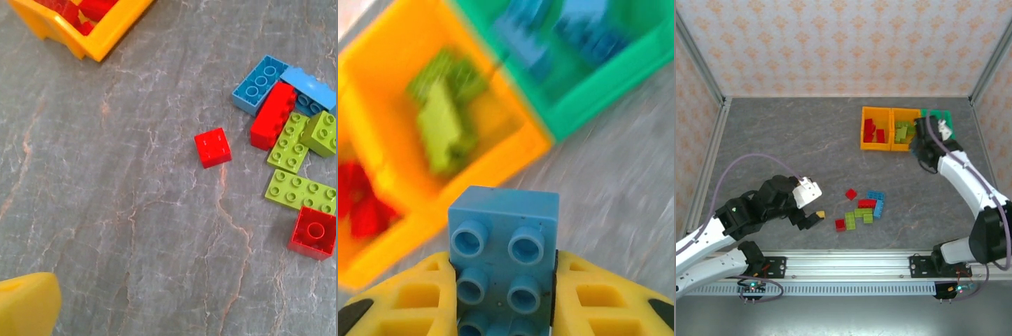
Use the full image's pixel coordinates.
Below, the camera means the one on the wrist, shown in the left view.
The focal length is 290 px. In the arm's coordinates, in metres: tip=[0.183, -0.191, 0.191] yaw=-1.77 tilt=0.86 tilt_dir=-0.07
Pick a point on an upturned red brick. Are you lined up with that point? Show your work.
Upturned red brick: pixel (315, 232)
Where the gripper would land if lowered straight down: (238, 296)
Error right in the picture ~ 0.067 m
Error up in the picture ~ 0.046 m
Picture right, in the arm's axes = (cos(yaw), sin(yaw)) = (cos(-1.77), sin(-1.77)) = (-0.198, -0.980)
Picture up, in the arm's axes = (-sin(yaw), cos(yaw)) = (0.980, -0.198)
Move = error right * picture right + error up * picture up = 0.067 * (-0.198, -0.980) + 0.046 * (0.980, -0.198) = (0.032, -0.075) m
Goal = tip + move = (0.183, -0.191) + (0.032, -0.075) = (0.215, -0.266) m
Length of the move = sqrt(0.032**2 + (-0.075)**2) = 0.082 m
Lined up (within 0.02 m)? 0.082 >= 0.02, so no
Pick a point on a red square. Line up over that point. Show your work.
Red square: pixel (212, 147)
Where the gripper would land if lowered straight down: (238, 296)
Error right in the picture ~ -0.016 m
Error up in the picture ~ 0.142 m
Picture right, in the arm's axes = (cos(yaw), sin(yaw)) = (cos(-1.77), sin(-1.77)) = (-0.198, -0.980)
Picture up, in the arm's axes = (-sin(yaw), cos(yaw)) = (0.980, -0.198)
Move = error right * picture right + error up * picture up = -0.016 * (-0.198, -0.980) + 0.142 * (0.980, -0.198) = (0.142, -0.012) m
Goal = tip + move = (0.183, -0.191) + (0.142, -0.012) = (0.325, -0.203) m
Length of the move = sqrt(0.142**2 + (-0.012)**2) = 0.143 m
Lined up to begin with (within 0.02 m)? 0.143 >= 0.02, so no
